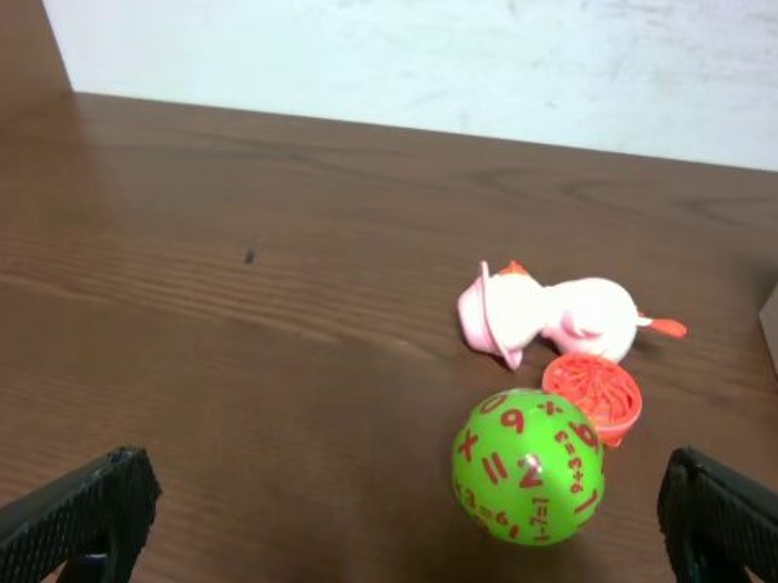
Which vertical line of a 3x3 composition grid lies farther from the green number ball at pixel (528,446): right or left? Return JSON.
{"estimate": "left"}
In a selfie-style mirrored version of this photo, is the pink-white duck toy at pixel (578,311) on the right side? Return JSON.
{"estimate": "no"}
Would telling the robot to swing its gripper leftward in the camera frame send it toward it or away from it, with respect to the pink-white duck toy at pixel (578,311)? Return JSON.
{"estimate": "away from it"}
